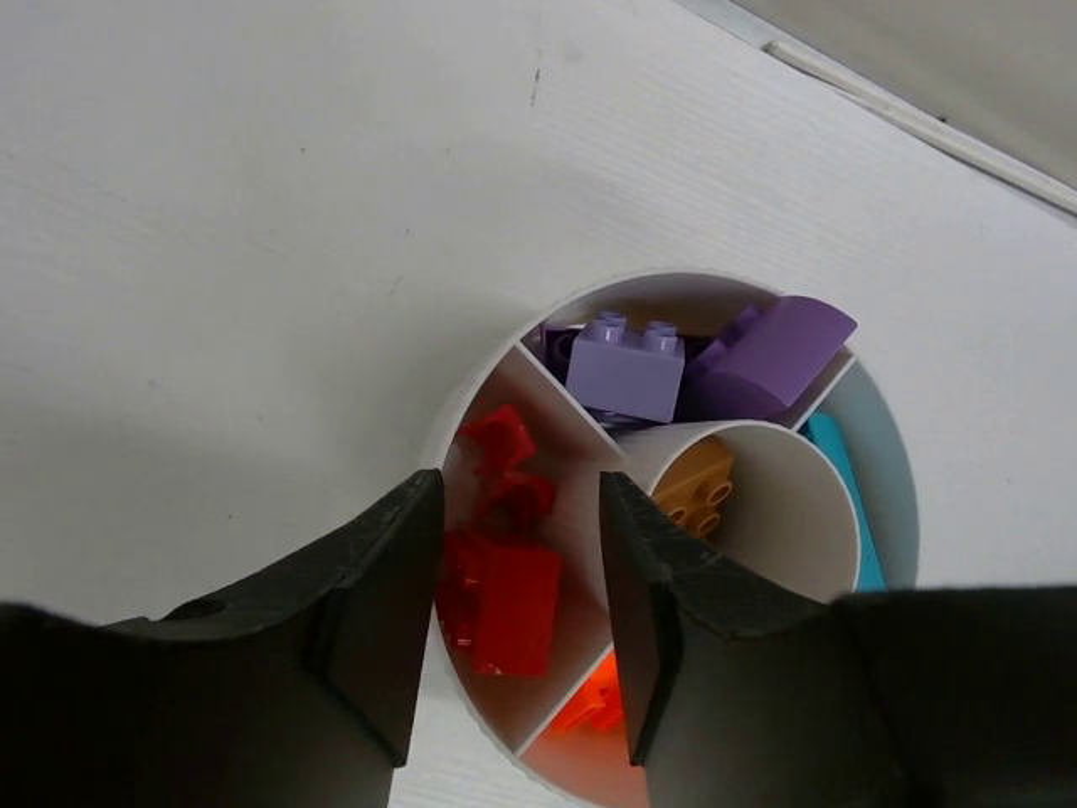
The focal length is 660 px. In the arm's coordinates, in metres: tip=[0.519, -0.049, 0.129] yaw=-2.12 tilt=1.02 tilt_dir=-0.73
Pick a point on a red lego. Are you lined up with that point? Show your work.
Red lego: at (498, 584)
Going straight down, the gripper lands at: (486, 484)
Offset right in the picture ~ 0.000 m
Offset up in the picture ~ -0.026 m
Picture right, in the arm's axes = (cos(yaw), sin(yaw)) = (cos(-2.12), sin(-2.12)) = (-0.522, -0.853)
Picture up, in the arm's axes = (-sin(yaw), cos(yaw)) = (0.853, -0.522)
Move = offset right * picture right + offset up * picture up = 0.000 * (-0.522, -0.853) + (-0.026) * (0.853, -0.522) = (-0.022, 0.014) m
New position = tip + move = (0.519, -0.049) + (-0.022, 0.014) = (0.497, -0.035) m
Distance to move = sqrt((-0.022)**2 + 0.014**2) = 0.026 m
Lined up (within 0.02 m)? 0.026 >= 0.02, so no
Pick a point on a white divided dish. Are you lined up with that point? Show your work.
White divided dish: at (798, 539)
Going straight down, the gripper lands at: (486, 484)
Offset right in the picture ~ 0.076 m
Offset up in the picture ~ -0.015 m
Picture right, in the arm's axes = (cos(yaw), sin(yaw)) = (cos(-2.12), sin(-2.12)) = (-0.522, -0.853)
Picture up, in the arm's axes = (-sin(yaw), cos(yaw)) = (0.853, -0.522)
Move = offset right * picture right + offset up * picture up = 0.076 * (-0.522, -0.853) + (-0.015) * (0.853, -0.522) = (-0.052, -0.057) m
New position = tip + move = (0.519, -0.049) + (-0.052, -0.057) = (0.467, -0.106) m
Distance to move = sqrt((-0.052)**2 + (-0.057)**2) = 0.077 m
Lined up (within 0.02 m)? 0.077 >= 0.02, so no
